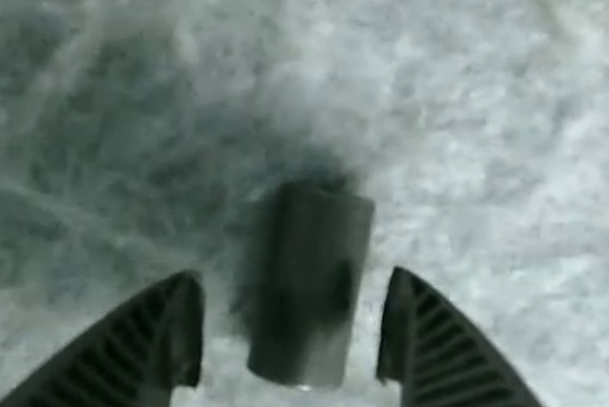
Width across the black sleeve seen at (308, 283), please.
1.8 centimeters
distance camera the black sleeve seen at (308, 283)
12.3 centimeters
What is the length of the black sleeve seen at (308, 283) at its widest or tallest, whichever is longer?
3.4 centimeters
